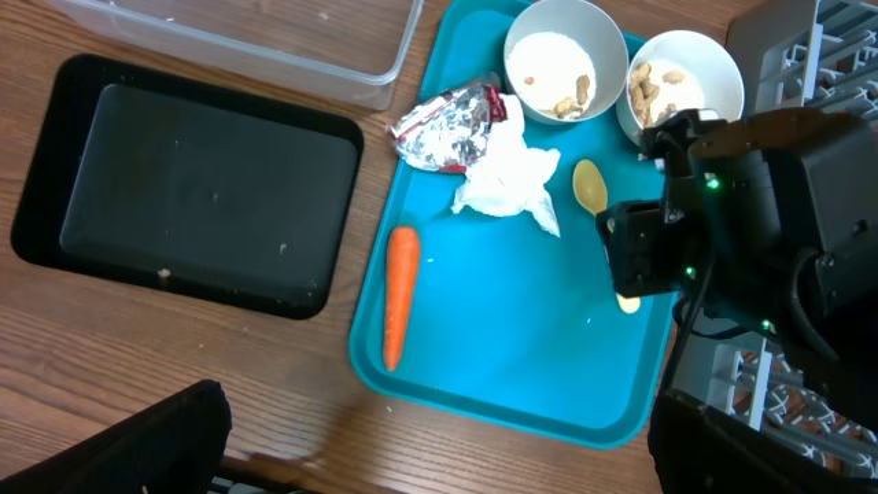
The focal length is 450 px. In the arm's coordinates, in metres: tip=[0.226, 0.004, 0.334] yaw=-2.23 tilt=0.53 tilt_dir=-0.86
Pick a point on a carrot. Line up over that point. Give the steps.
Carrot: pixel (399, 292)
Spot straight below the gripper: (399, 305)
Error right in the image ≈ 0.000 m
Error up in the image ≈ 0.011 m
Image right, in the arm's axes = (cos(yaw), sin(yaw)) = (cos(-2.23), sin(-2.23)) = (-0.612, -0.790)
Image up, in the arm's axes = (-sin(yaw), cos(yaw)) = (0.790, -0.612)
Move = error right × image right + error up × image up = 0.000 × (-0.612, -0.790) + 0.011 × (0.790, -0.612) = (0.009, -0.007) m
Target = tip + move = (0.226, 0.004) + (0.009, -0.007) = (0.235, -0.003) m
Distance to move = √(0.009² + (-0.007)²) = 0.011 m
Lined up already (within 0.02 m)? 0.011 < 0.02, so yes
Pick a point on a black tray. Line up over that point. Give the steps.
Black tray: pixel (192, 185)
Spot straight below the gripper: (399, 305)
Error right in the image ≈ -0.196 m
Error up in the image ≈ 0.110 m
Image right, in the arm's axes = (cos(yaw), sin(yaw)) = (cos(-2.23), sin(-2.23)) = (-0.612, -0.790)
Image up, in the arm's axes = (-sin(yaw), cos(yaw)) = (0.790, -0.612)
Move = error right × image right + error up × image up = -0.196 × (-0.612, -0.790) + 0.110 × (0.790, -0.612) = (0.207, 0.088) m
Target = tip + move = (0.226, 0.004) + (0.207, 0.088) = (0.433, 0.092) m
Distance to move = √(0.207² + 0.088²) = 0.225 m
Lined up already (within 0.02 m)? 0.225 ≥ 0.02, so no
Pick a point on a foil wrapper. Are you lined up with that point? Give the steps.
Foil wrapper: pixel (450, 124)
Spot straight below the gripper: (399, 305)
Error right in the image ≈ 0.044 m
Error up in the image ≈ 0.167 m
Image right, in the arm's axes = (cos(yaw), sin(yaw)) = (cos(-2.23), sin(-2.23)) = (-0.612, -0.790)
Image up, in the arm's axes = (-sin(yaw), cos(yaw)) = (0.790, -0.612)
Move = error right × image right + error up × image up = 0.044 × (-0.612, -0.790) + 0.167 × (0.790, -0.612) = (0.105, -0.137) m
Target = tip + move = (0.226, 0.004) + (0.105, -0.137) = (0.331, -0.133) m
Distance to move = √(0.105² + (-0.137)²) = 0.173 m
Lined up (within 0.02 m)? 0.173 ≥ 0.02, so no
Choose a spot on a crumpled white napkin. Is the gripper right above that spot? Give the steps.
Crumpled white napkin: pixel (511, 179)
Spot straight below the gripper: (399, 305)
Error right in the image ≈ 0.103 m
Error up in the image ≈ 0.119 m
Image right, in the arm's axes = (cos(yaw), sin(yaw)) = (cos(-2.23), sin(-2.23)) = (-0.612, -0.790)
Image up, in the arm's axes = (-sin(yaw), cos(yaw)) = (0.790, -0.612)
Move = error right × image right + error up × image up = 0.103 × (-0.612, -0.790) + 0.119 × (0.790, -0.612) = (0.031, -0.154) m
Target = tip + move = (0.226, 0.004) + (0.031, -0.154) = (0.257, -0.150) m
Distance to move = √(0.031² + (-0.154)²) = 0.157 m
Lined up (within 0.02 m)? 0.157 ≥ 0.02, so no
